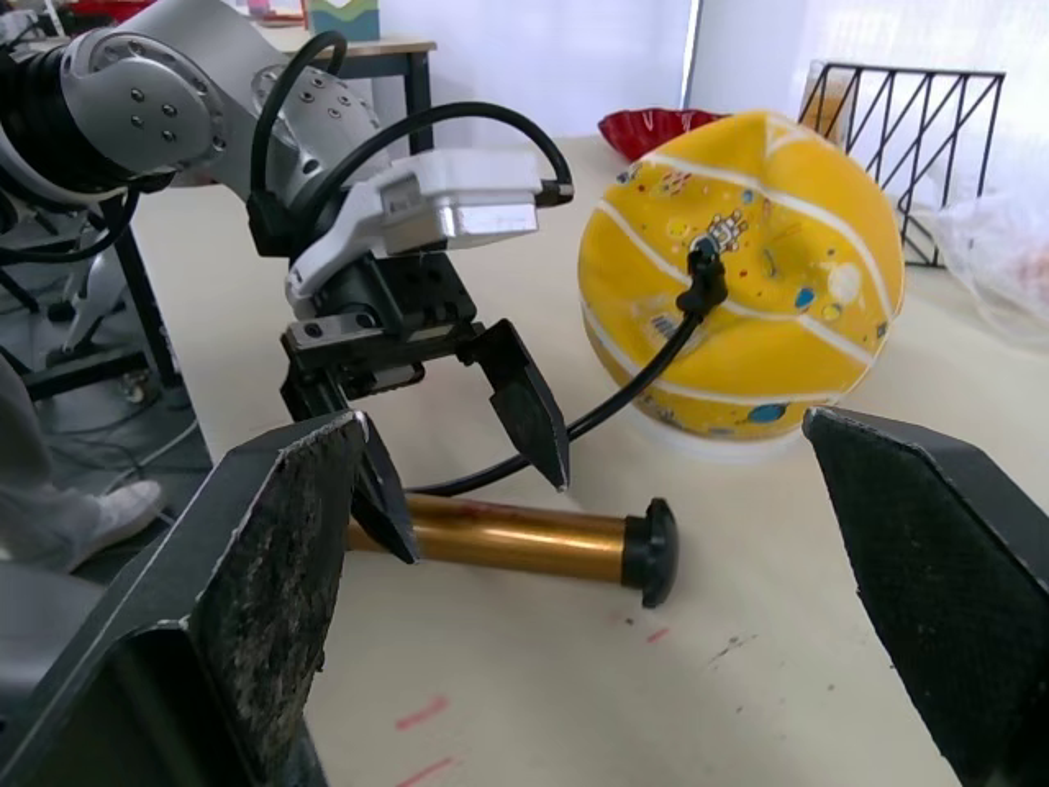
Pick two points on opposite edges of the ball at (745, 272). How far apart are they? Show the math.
Physical size ≈ 16.3 cm
Opposite edges: (611, 374), (872, 178)
Size in the image = √((872 - 611)² + (374 - 178)²) = 326 px
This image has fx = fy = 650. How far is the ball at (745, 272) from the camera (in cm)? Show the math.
Depth = focal length · physical size / size in the image = 650 · 16.3 / 326 = 32.5 cm
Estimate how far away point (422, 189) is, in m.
0.197
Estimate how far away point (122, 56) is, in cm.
24.1
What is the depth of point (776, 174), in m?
0.322
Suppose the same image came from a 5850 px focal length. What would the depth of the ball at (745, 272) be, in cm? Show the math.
Depth = focal length · physical size / size in the image = 5850 · 16.3 / 326 = 292.5 cm
